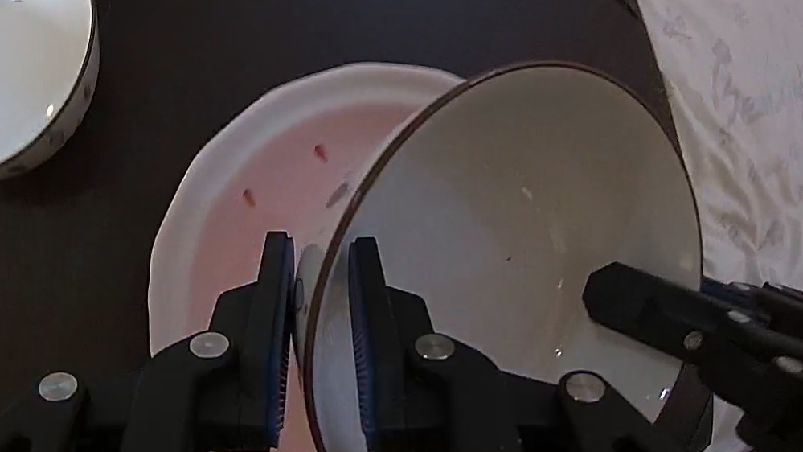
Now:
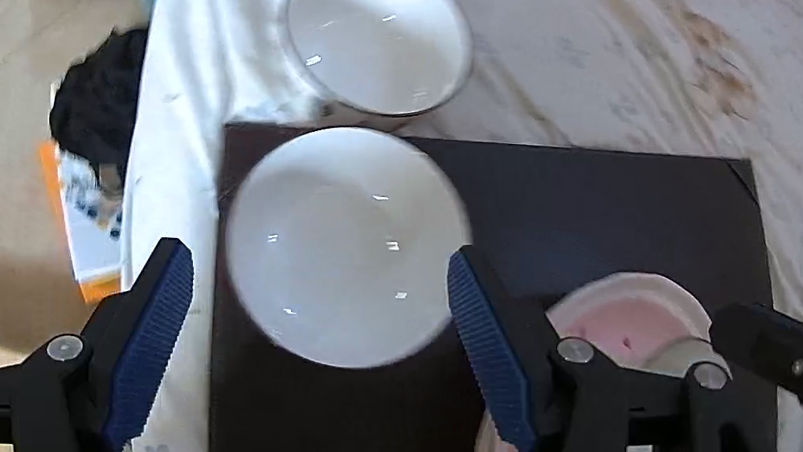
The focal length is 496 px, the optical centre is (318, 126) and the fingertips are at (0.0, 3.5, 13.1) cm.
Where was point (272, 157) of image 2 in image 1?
out of view
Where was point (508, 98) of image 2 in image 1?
out of view
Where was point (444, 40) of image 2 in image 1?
out of view
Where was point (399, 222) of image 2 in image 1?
[39, 12]
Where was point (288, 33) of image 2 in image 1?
out of view
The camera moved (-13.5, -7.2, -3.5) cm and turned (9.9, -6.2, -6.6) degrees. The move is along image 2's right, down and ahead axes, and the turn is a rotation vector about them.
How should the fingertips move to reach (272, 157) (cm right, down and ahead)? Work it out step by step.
Same point in image 1: out of view, so can't triangulate
Depth ≈ 22.5 cm
Right of the camera = (x − centre x) × depth / focal length = (272 − 318) × 22.5 / 496 = -2.1 cm
Down from the camera = (y − centre y) × depth / focal length = (157 − 126) × 22.5 / 496 = 1.4 cm
From the fingertips = (right, down, depth) − fingertips = (-2.1, 1.4, 22.5) − (0.0, 3.5, 13.1) = (-2.1, -2.1, 9.4) cm
Would the fingertips close on that exact spot? no
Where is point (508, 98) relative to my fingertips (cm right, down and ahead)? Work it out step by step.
Same point in image 1: out of view, so can't triangulate
Depth ≈ 33.2 cm
Right of the camera ≈ 13.4 cm
Down from the camera ≈ -2.0 cm
From the fingertips = (right, down, depth) − fingertips = (13.4, -2.0, 33.2) − (0.0, 3.5, 13.1) = (13.4, -5.5, 20.1) cm
Would the fingertips close on that exact spot? no
